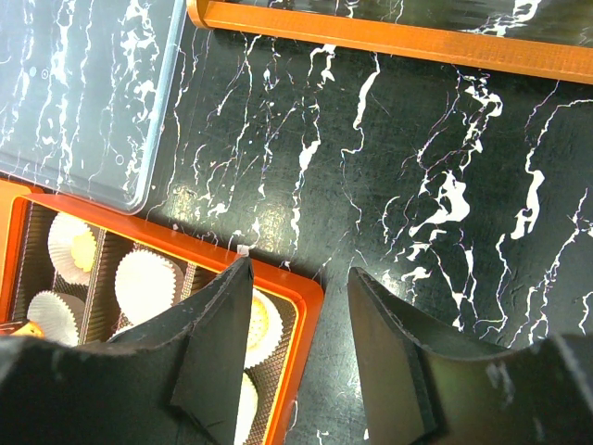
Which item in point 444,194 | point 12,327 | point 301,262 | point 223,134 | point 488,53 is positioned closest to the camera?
point 488,53

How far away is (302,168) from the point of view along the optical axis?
1.054 ft

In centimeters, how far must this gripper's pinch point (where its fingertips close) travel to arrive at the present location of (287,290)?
13.0

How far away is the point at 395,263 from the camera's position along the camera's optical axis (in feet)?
0.980

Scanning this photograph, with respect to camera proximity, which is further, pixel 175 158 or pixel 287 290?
pixel 175 158

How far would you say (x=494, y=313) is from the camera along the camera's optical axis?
27.6 centimetres

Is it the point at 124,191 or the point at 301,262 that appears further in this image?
the point at 124,191

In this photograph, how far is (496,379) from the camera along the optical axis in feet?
0.133

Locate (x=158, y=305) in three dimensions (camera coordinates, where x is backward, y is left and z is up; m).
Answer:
(-0.333, 0.130, -0.073)

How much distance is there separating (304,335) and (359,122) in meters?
0.178

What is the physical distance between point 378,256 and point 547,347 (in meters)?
0.274

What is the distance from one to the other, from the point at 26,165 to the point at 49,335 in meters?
0.207

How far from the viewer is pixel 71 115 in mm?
408

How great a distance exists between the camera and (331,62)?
31.0cm

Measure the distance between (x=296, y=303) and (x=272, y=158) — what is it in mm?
135

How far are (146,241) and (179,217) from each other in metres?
0.058

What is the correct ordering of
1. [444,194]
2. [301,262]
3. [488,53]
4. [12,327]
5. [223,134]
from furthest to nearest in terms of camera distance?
[12,327] → [223,134] → [301,262] → [444,194] → [488,53]

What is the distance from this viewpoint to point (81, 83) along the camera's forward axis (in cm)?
40.2

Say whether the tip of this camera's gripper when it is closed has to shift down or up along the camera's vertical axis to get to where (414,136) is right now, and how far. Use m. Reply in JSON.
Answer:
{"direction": "up", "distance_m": 0.091}

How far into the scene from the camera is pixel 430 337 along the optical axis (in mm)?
75

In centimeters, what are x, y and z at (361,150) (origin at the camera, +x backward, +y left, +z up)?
(-30.4, -5.2, 6.3)

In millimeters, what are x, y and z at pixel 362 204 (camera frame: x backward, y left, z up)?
(-305, -53, 18)

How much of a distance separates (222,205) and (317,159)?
0.102 meters

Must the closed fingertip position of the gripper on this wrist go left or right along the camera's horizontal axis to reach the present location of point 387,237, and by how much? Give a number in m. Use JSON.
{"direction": "right", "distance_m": 0.074}

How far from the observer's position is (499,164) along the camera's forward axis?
0.271 meters

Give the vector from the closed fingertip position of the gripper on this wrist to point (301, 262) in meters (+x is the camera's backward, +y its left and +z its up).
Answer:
(-0.176, -0.003, -0.013)

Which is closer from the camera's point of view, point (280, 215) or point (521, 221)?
point (521, 221)
